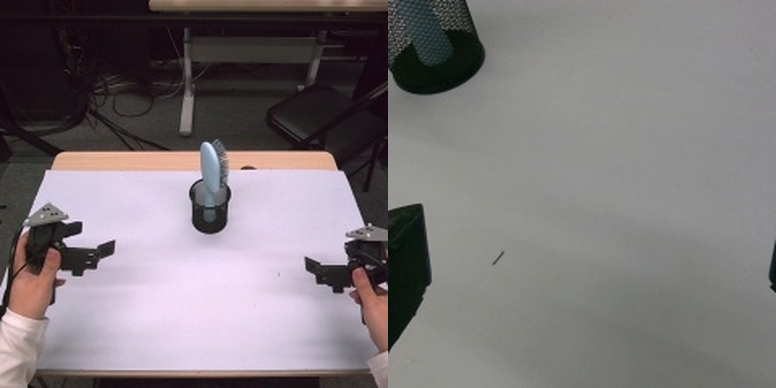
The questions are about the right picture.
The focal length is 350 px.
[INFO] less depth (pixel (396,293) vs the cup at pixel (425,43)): pixel (396,293)
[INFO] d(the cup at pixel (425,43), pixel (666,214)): 0.214 m
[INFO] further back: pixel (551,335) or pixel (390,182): pixel (390,182)
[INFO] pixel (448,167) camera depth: 0.244 m
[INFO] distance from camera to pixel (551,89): 0.279 m
